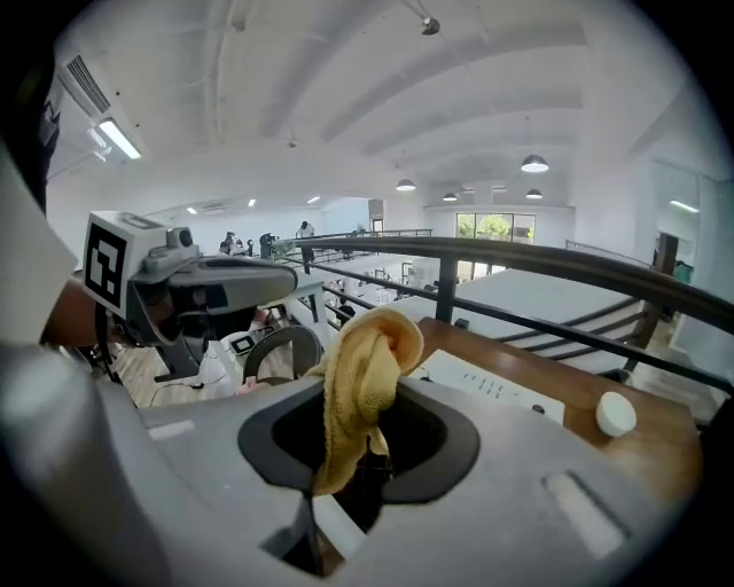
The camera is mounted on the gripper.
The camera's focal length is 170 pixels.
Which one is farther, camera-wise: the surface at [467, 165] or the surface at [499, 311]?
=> The surface at [467, 165].
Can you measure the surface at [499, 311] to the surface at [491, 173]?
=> 6.34 meters.
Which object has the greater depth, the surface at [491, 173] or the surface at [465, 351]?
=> The surface at [491, 173].
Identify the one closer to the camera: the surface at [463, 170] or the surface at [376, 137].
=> The surface at [376, 137].
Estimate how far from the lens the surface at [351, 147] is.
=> 3.92 meters.
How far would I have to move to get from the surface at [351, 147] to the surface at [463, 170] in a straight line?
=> 3.57 meters.
